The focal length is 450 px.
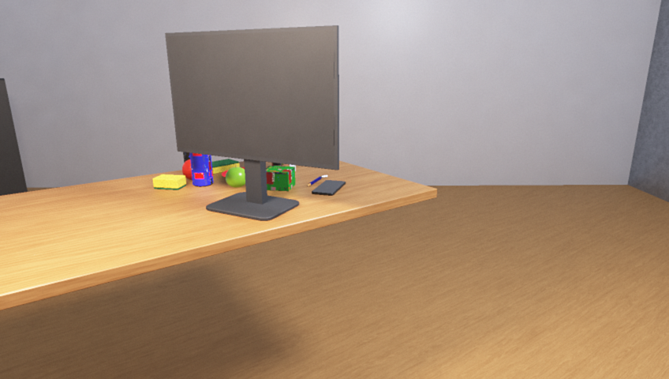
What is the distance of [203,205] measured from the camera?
1267 millimetres

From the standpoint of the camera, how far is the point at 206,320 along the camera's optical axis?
2239mm

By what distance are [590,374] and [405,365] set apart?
757 millimetres

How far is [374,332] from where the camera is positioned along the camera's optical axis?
2.14m

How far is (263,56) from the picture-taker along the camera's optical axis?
3.635ft

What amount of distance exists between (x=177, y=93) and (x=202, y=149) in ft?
0.56

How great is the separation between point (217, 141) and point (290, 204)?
0.27m

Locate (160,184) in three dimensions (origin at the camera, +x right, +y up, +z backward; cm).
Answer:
(-55.3, 1.6, -142.3)

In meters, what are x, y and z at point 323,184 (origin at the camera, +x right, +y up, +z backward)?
(-0.037, 0.017, -1.446)

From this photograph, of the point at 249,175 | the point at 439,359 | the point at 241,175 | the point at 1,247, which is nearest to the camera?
the point at 1,247

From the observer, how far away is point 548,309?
2320 mm

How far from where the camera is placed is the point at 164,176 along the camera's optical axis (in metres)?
1.45

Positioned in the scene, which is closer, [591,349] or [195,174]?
[195,174]

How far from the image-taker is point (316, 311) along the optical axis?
2.32 meters

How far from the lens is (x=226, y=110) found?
1.21 metres

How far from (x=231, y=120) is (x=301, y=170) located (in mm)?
492

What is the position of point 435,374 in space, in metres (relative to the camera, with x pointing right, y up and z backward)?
(0.416, -0.765, -1.848)

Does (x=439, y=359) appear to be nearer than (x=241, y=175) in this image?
No

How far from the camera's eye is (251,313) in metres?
2.30

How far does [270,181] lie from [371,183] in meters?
0.33

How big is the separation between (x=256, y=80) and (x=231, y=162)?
0.59 meters

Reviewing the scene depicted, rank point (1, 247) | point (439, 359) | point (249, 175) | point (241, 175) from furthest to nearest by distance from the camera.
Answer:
point (439, 359), point (241, 175), point (249, 175), point (1, 247)

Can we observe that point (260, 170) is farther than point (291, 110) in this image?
Yes
